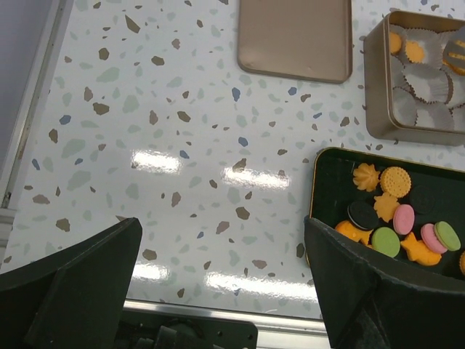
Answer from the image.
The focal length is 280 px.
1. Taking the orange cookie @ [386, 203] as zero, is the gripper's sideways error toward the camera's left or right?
left
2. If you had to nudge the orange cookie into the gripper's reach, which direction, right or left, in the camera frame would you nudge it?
left
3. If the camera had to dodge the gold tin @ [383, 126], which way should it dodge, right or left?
left
